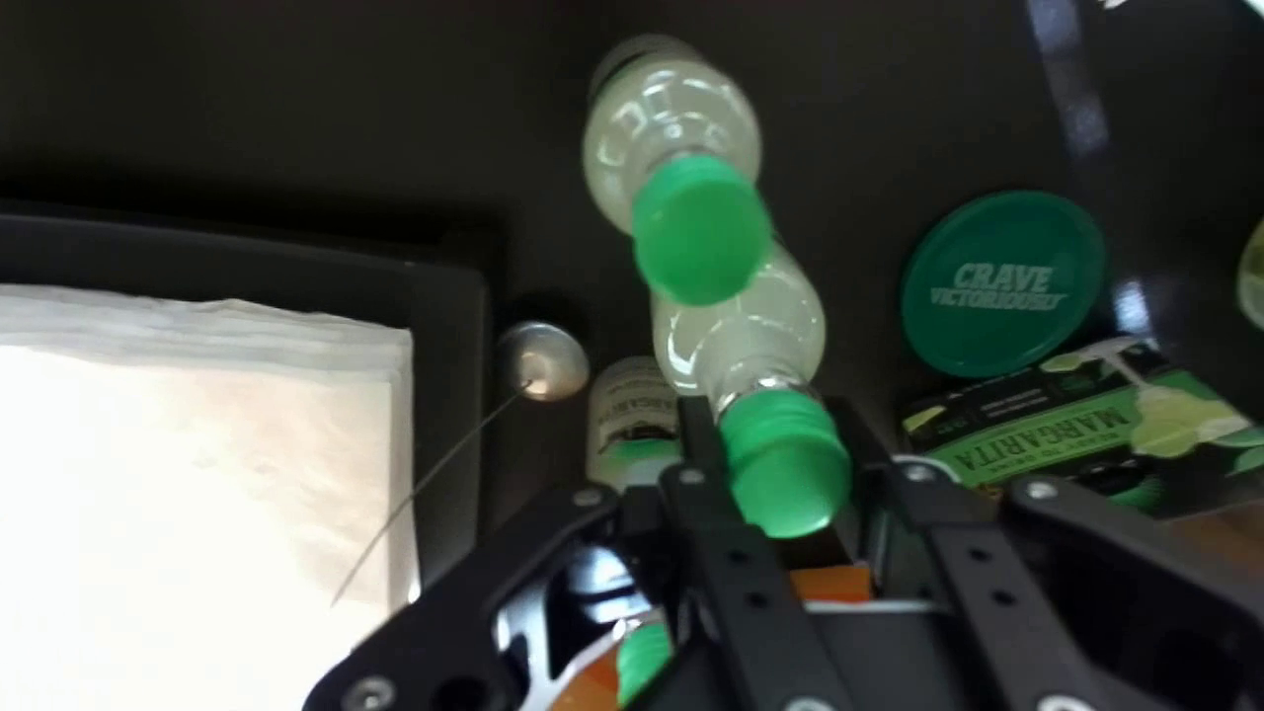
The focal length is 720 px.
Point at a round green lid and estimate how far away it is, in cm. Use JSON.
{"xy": [787, 452], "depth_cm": 13.4}
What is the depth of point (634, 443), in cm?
26.7
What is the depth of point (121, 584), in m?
0.270
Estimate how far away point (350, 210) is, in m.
0.295
